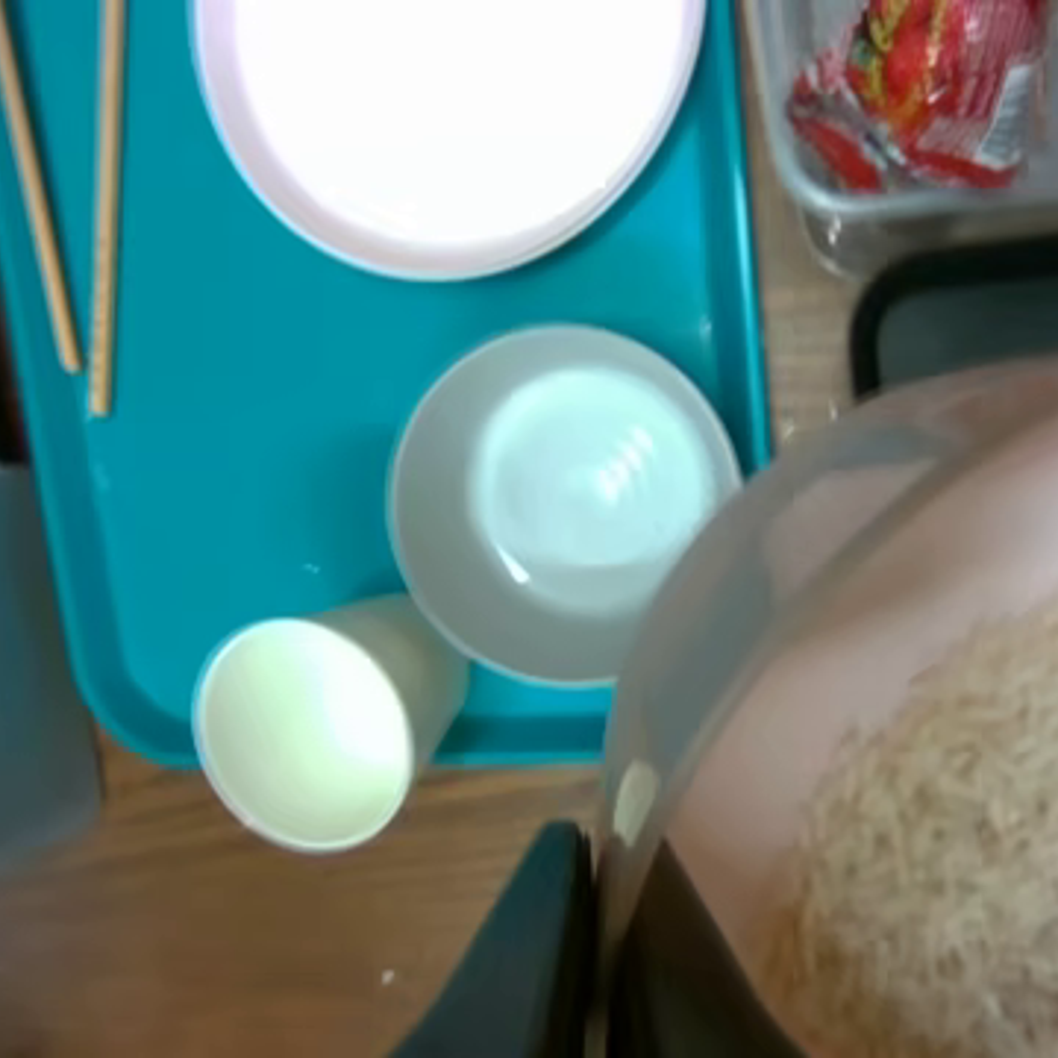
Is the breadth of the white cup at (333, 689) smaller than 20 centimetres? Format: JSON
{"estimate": true}

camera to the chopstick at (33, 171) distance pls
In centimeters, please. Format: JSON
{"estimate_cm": 38.0}

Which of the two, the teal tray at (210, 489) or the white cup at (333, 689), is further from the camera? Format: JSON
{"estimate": "teal tray"}

